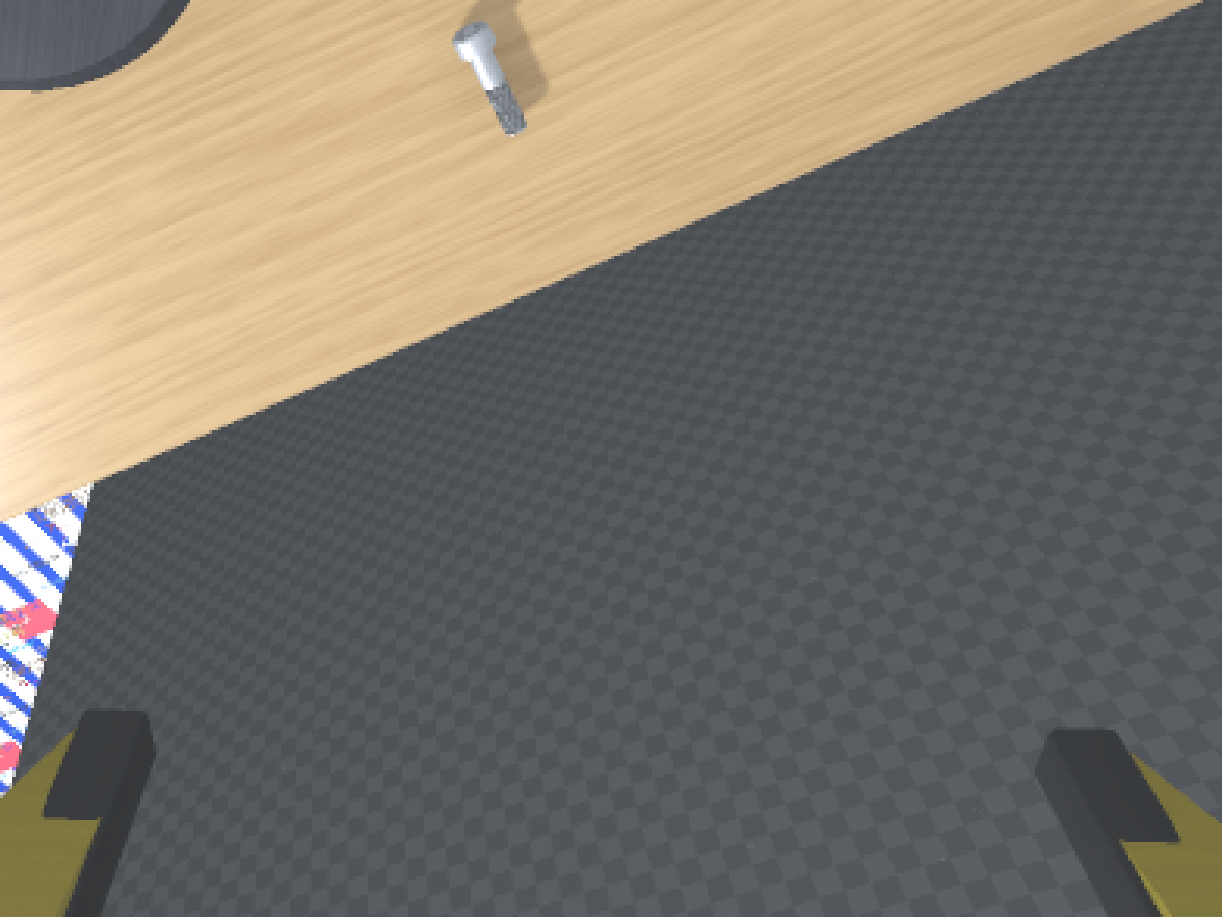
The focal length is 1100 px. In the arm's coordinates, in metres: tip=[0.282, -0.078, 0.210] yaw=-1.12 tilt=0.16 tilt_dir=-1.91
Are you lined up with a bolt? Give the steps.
Bolt: pixel (490, 73)
Spot straight below the gripper: (449, 54)
Error right in the image ≈ 0.009 m
Error up in the image ≈ -0.002 m
Image right, in the arm's axes = (cos(yaw), sin(yaw)) = (cos(-1.12), sin(-1.12)) = (0.436, -0.900)
Image up, in the arm's axes = (-sin(yaw), cos(yaw)) = (0.900, 0.436)
Move = error right · image right + error up · image up = 0.009 · (0.436, -0.900) + (-0.002) · (0.900, 0.436) = (0.002, -0.009) m
New position = tip + move = (0.282, -0.078) + (0.002, -0.009) = (0.284, -0.087) m
Length of the move = √(0.002² + (-0.009)²) = 0.009 m
Lined up (within 0.02 m)? 0.009 < 0.02, so yes
